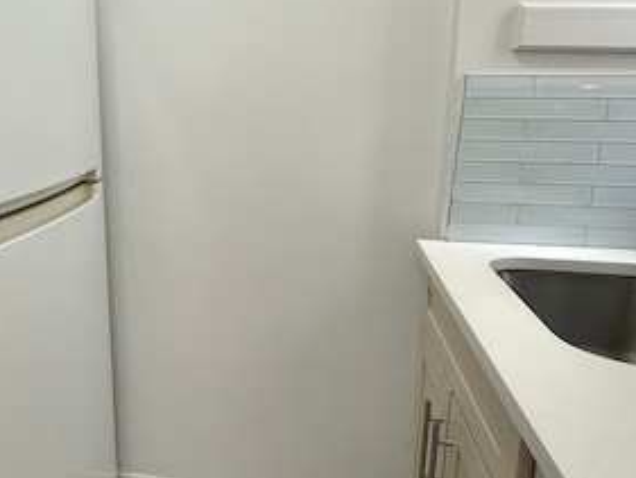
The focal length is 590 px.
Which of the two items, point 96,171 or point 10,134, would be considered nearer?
point 10,134

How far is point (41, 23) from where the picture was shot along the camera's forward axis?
108 cm

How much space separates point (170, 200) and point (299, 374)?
62 cm

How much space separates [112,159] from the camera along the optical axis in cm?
157

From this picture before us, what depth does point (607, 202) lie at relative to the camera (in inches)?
61.0

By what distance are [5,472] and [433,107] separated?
4.19ft

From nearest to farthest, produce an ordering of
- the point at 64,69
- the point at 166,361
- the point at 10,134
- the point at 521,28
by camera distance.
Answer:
the point at 10,134
the point at 64,69
the point at 521,28
the point at 166,361

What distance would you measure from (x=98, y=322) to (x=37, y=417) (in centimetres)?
38

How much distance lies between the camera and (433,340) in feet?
4.66

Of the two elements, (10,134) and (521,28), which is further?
(521,28)

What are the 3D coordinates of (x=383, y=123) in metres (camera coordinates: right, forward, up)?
(0.15, 1.56, 0.30)

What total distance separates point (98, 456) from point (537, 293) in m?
1.18

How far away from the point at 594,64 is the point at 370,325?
840 mm

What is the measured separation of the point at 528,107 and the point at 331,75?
47 cm

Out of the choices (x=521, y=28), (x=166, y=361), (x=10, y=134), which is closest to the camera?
(x=10, y=134)

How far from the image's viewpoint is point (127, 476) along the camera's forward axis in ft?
5.92

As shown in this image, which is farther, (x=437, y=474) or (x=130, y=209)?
(x=130, y=209)

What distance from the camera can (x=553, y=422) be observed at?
73 centimetres

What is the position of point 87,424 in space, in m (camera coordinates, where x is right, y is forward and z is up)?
(-0.59, 1.42, -0.47)

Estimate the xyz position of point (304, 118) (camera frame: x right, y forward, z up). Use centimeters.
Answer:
(-5, 155, 32)

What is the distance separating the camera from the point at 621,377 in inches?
33.7

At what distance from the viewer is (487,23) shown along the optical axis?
4.76 feet

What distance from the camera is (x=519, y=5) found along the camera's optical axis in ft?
4.70
